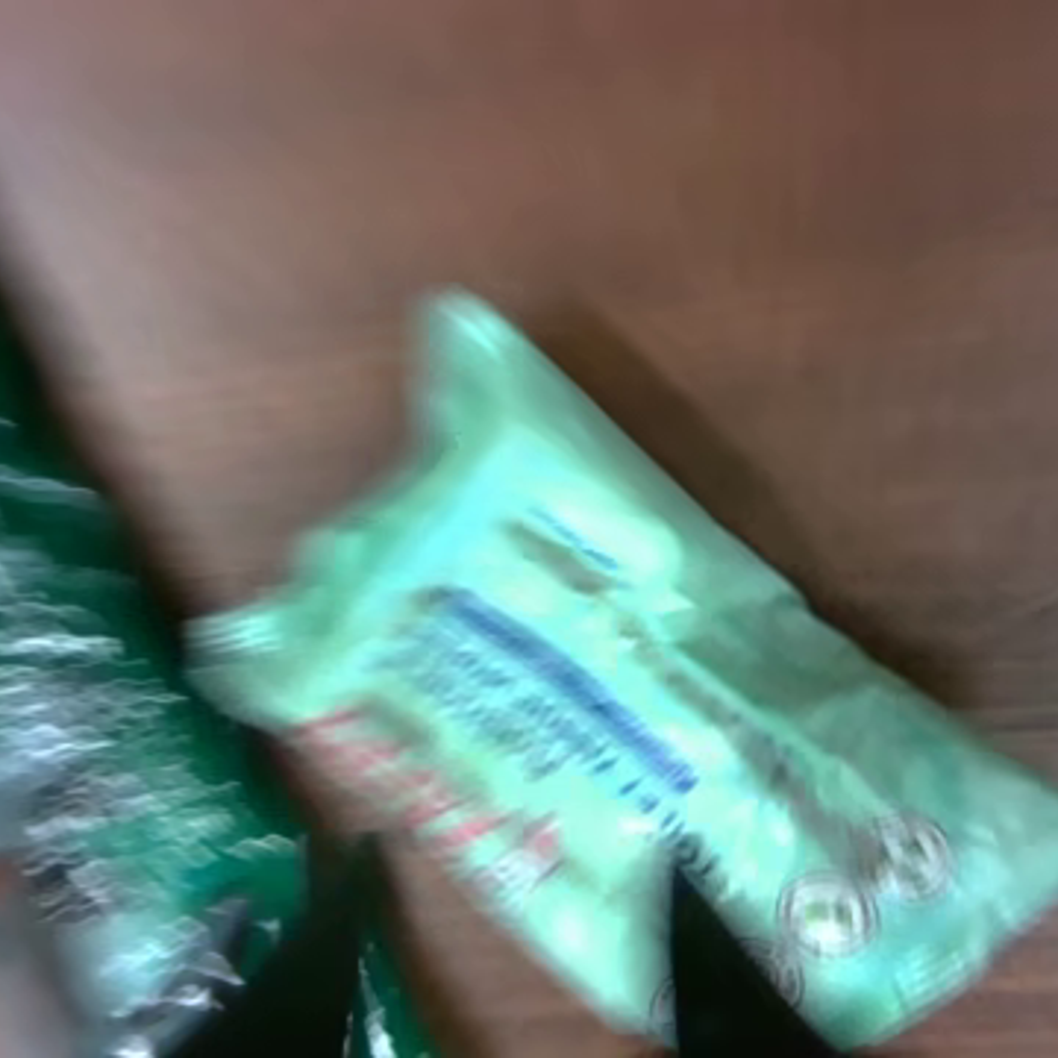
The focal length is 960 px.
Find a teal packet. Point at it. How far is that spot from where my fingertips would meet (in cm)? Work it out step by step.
Where the fingertips would meet: pixel (512, 875), depth ≈ 9.5 cm
Teal packet: pixel (533, 656), depth ≈ 13.4 cm
Forward = object depth - fingertip depth = 13.4 - 9.5 = 3.9 cm
Right of the fingertips ≈ 0.3 cm
Down from the fingertips ≈ -1.6 cm
Total distance = √(forward² + right² + down²) = √(3.9² + 0.3² + (-1.6)²) = 4.2 cm
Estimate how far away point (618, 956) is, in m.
0.147
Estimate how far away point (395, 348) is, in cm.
15.6
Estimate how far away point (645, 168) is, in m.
0.145
